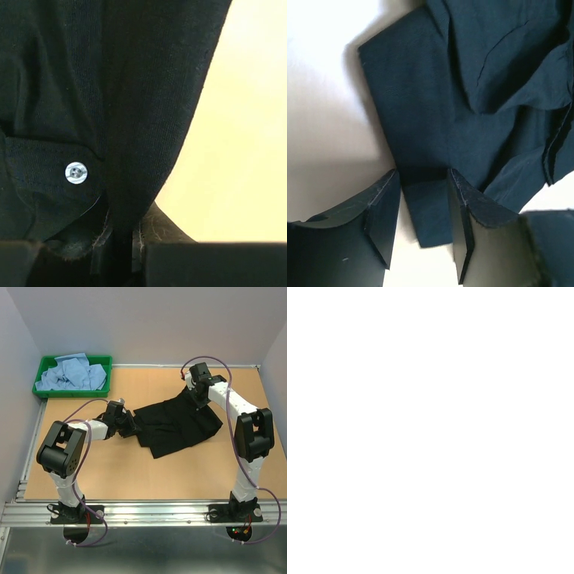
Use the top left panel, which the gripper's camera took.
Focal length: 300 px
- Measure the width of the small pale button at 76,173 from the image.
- 14 millimeters
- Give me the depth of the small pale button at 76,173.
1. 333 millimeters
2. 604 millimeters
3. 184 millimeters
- 3
